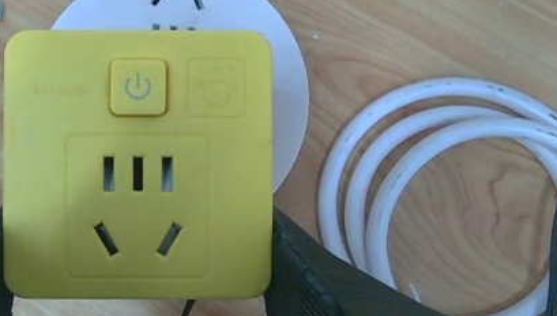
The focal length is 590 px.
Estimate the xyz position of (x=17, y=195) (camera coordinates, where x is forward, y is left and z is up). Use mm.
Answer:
(118, 56, -8)

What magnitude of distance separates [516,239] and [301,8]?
11.8 centimetres

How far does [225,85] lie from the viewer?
12.6 centimetres

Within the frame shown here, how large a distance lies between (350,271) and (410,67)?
14.8cm

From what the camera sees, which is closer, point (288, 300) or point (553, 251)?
point (288, 300)

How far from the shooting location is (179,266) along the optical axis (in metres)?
0.125

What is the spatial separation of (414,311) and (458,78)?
159mm

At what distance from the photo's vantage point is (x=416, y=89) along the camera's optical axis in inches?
9.12

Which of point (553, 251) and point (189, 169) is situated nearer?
point (189, 169)

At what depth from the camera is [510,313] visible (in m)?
0.228

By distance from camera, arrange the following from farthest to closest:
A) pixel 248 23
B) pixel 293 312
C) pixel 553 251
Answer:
pixel 553 251 → pixel 248 23 → pixel 293 312

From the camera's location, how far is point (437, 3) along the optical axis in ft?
0.788

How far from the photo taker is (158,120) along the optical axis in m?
0.123

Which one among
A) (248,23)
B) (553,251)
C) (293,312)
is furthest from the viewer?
(553,251)

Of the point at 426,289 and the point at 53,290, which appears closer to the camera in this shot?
the point at 53,290

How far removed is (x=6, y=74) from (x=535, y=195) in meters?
0.195

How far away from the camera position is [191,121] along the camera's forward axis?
125 mm

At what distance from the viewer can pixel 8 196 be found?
118 mm

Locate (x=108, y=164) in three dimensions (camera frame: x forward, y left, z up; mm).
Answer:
(123, 37, -1)

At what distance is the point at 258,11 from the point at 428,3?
0.238 feet

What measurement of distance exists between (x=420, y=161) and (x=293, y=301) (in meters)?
0.124

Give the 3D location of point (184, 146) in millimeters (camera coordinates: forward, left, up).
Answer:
(124, 20, 2)

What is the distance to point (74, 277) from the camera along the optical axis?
4.75 inches
